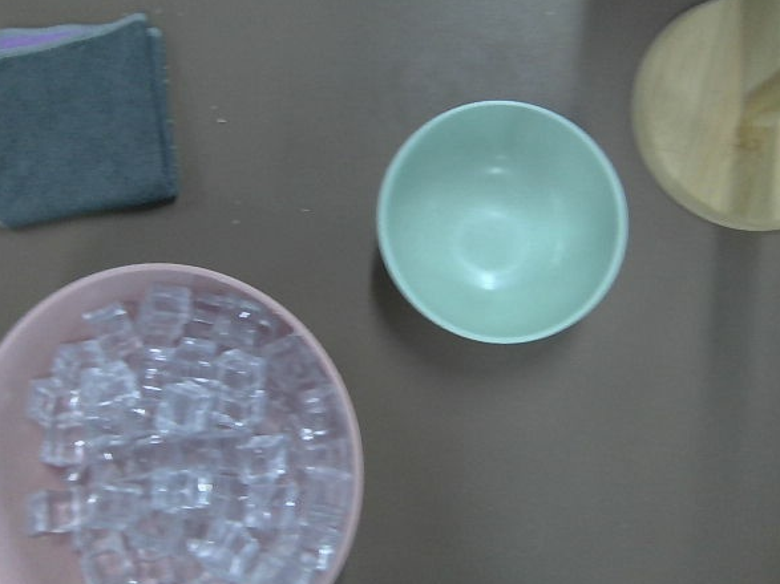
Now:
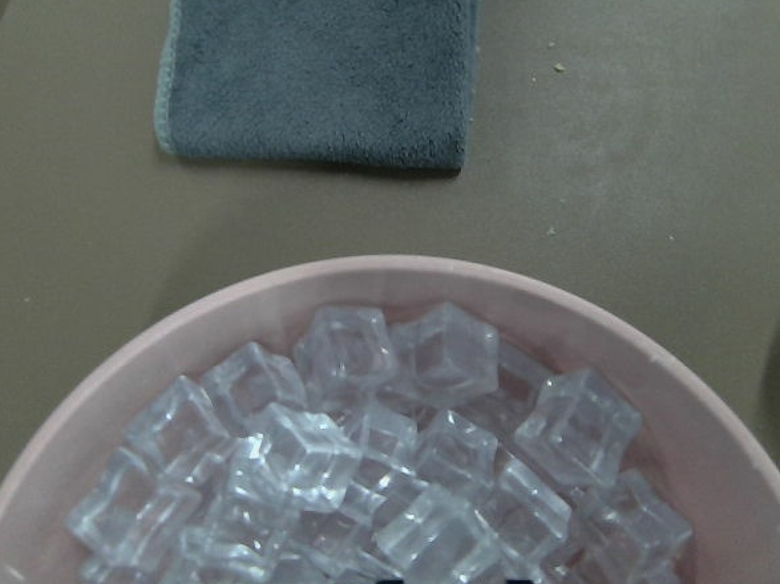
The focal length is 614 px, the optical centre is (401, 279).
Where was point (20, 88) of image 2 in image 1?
out of view
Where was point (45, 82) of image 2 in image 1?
out of view
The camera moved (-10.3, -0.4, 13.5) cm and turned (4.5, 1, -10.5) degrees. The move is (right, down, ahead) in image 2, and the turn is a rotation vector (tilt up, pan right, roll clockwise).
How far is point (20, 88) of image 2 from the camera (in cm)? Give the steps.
Match in image 1: out of view, so can't triangulate
Estimated depth ≈ 26.0 cm
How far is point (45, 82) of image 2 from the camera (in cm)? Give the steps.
Match in image 1: out of view, so can't triangulate
Estimated depth ≈ 25.9 cm
